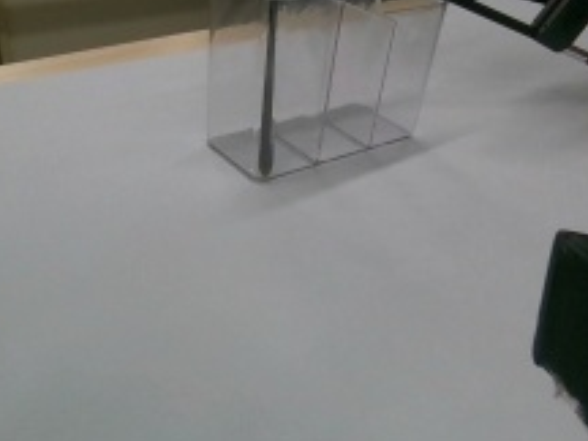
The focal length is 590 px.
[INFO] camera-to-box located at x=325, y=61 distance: 31cm.
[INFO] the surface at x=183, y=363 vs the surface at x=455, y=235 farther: The surface at x=455, y=235.
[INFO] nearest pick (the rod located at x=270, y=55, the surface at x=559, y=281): The surface at x=559, y=281.
